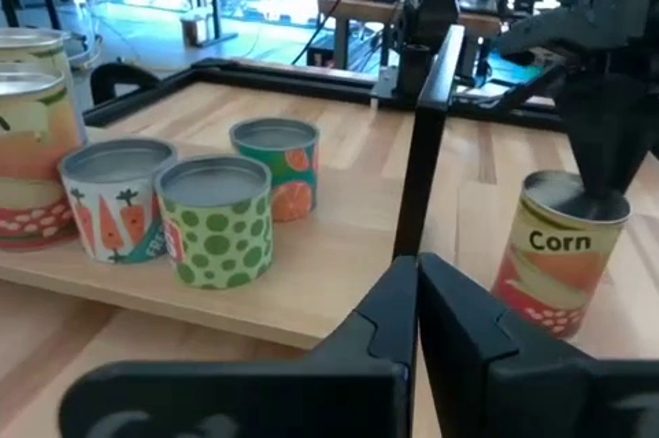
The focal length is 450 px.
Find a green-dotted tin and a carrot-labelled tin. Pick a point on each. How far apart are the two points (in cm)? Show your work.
Green-dotted tin: pixel (215, 219), depth ~ 24.2 cm
Carrot-labelled tin: pixel (118, 197), depth ~ 25.5 cm
Offset in the image plane ~ 6.3 cm
Depth offset = 25.5 - 24.2 = 1.3 cm
Distance = sqrt(offset in the image plane**2 + depth offset**2) = sqrt(6.3**2 + 1.3**2) = 6.4 cm
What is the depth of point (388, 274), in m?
0.093
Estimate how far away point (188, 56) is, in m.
3.306
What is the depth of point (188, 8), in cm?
383.1
